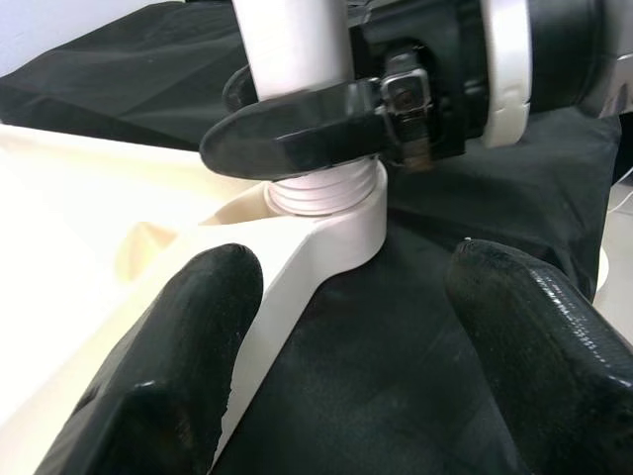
Q: What's the depth to pixel column 315, row 338?
(A) 106 mm (B) 152 mm (C) 220 mm (D) 73 mm
A: (B)
Q: What distance separates pixel column 209, row 278 from the camera?
(A) 138 mm (B) 78 mm
A: (B)
Q: Would you say pixel column 253, row 29 sits under 300 mm away from the camera?
(A) No (B) Yes
A: (B)
Q: Give me the range from the camera to pixel column 531, row 343.
(A) 66 mm (B) 144 mm
A: (A)
